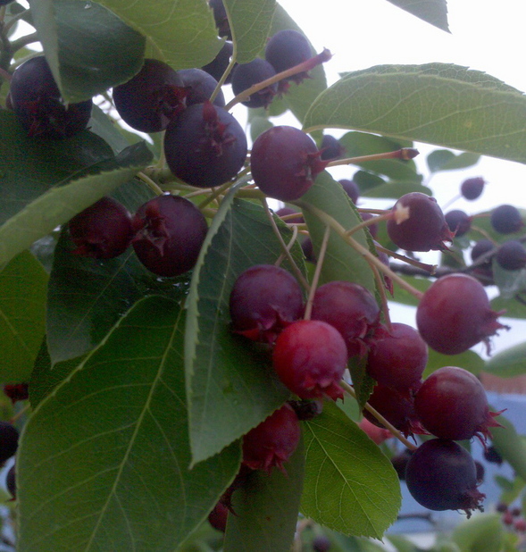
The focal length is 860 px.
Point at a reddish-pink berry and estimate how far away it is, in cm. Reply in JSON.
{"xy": [311, 359], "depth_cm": 11.2}
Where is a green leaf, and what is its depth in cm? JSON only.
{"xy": [212, 339], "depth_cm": 11.6}
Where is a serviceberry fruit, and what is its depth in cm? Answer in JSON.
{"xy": [456, 314], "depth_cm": 11.7}
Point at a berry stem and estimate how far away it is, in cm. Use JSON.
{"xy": [358, 246], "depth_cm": 12.7}
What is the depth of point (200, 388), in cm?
11.0
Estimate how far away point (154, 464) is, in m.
0.121
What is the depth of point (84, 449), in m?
0.121
